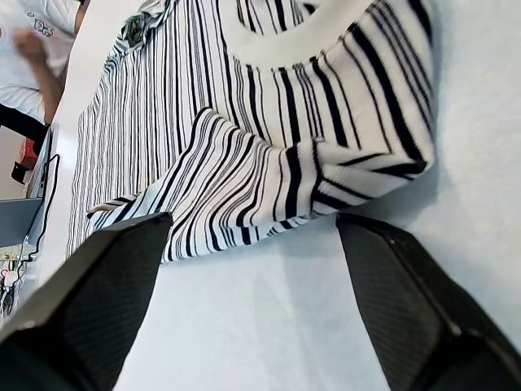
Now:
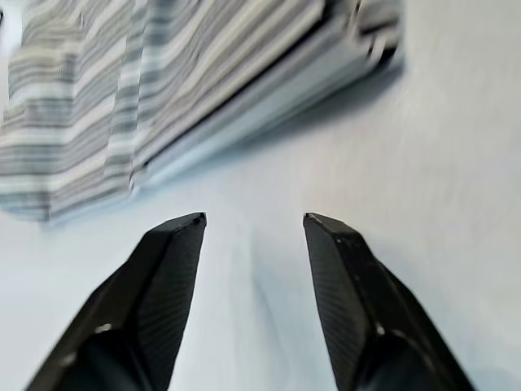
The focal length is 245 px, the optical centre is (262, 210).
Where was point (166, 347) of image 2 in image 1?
on the gripper
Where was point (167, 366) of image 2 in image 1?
on the gripper
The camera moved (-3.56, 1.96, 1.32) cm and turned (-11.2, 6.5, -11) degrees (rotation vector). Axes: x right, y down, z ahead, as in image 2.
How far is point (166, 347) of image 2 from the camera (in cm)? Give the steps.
In image 1: it moves with the camera, so can't triangulate
Depth by eye ≈ 6.7 cm
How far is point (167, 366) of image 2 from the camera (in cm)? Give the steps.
In image 1: it moves with the camera, so can't triangulate
Depth by eye ≈ 6.8 cm
